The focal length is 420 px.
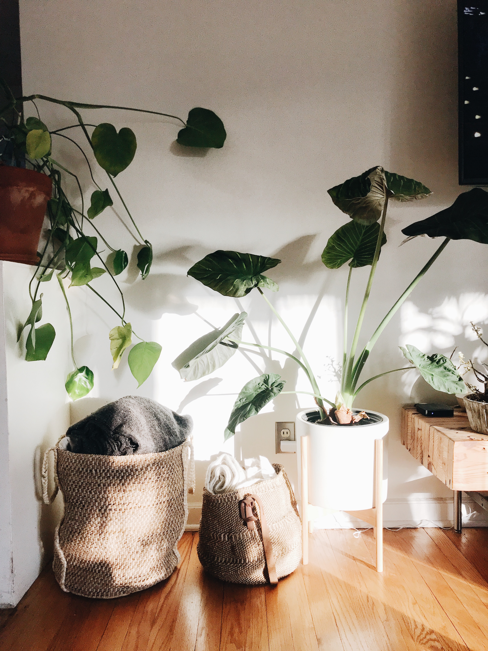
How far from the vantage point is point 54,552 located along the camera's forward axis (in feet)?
4.18

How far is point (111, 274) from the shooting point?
150 centimetres

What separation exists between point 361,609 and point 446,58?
1.87 meters

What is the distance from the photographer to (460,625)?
1.08 metres

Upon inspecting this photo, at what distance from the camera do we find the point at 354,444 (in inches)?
49.6

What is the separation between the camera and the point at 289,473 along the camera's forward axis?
1629 millimetres

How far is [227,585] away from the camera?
1292mm

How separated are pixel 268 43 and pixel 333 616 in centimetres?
188

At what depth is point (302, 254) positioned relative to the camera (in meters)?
1.60

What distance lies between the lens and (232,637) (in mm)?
1065

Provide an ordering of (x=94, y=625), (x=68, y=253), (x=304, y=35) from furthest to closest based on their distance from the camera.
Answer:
(x=304, y=35), (x=68, y=253), (x=94, y=625)

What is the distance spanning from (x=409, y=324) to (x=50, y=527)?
1.46m

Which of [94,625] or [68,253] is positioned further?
[68,253]

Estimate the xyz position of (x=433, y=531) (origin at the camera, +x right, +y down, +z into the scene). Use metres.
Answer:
(0.71, 0.77, 1.58)

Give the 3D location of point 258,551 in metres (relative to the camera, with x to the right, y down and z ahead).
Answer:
(0.04, 0.67, 1.25)

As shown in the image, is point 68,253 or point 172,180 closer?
point 68,253

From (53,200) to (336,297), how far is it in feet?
3.48

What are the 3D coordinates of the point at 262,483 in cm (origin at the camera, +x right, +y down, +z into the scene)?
(6, 49, 130)

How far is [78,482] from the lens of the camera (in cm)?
125

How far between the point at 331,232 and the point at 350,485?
89 centimetres

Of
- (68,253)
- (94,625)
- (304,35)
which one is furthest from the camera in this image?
(304,35)

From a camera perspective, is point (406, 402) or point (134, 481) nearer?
point (134, 481)

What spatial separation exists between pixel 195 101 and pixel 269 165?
1.21 ft
